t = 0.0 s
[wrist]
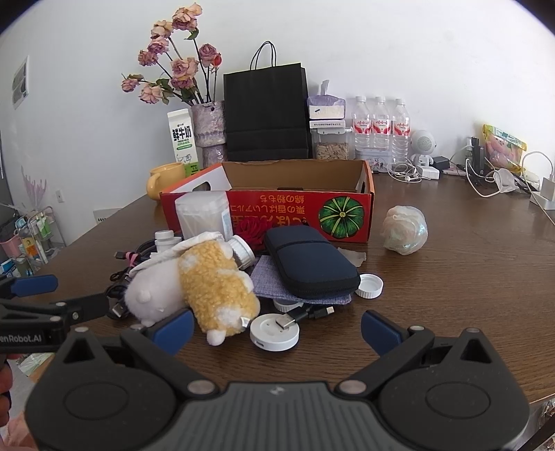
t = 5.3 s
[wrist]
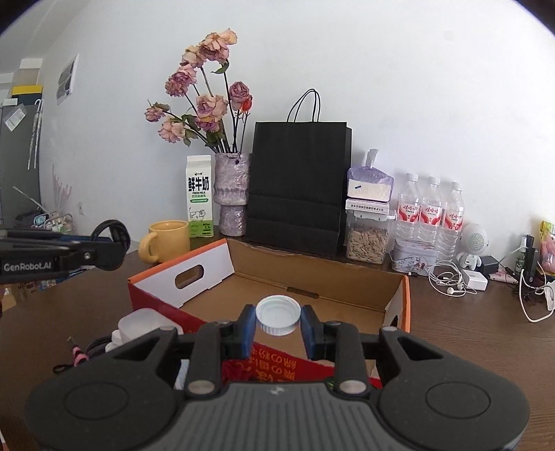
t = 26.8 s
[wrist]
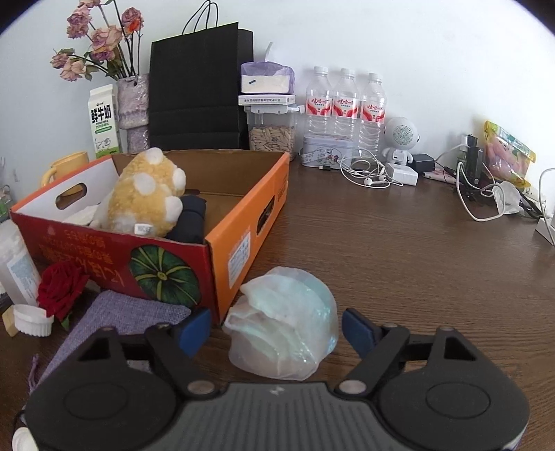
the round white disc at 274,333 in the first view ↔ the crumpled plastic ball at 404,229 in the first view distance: 19.3 cm
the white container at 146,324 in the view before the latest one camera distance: 20.3 cm
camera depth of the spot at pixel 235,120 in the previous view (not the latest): 60.2 cm
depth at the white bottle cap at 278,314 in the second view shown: 13.2 cm
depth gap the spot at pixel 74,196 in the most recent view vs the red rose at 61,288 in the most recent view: 15.2 cm
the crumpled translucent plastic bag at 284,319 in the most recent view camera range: 11.0 cm
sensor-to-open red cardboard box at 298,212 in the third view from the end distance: 33.9 cm
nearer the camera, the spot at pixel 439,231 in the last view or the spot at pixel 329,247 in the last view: The spot at pixel 329,247 in the last view
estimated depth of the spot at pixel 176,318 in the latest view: 16.1 cm
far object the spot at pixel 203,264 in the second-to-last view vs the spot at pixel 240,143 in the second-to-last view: The spot at pixel 240,143 in the second-to-last view
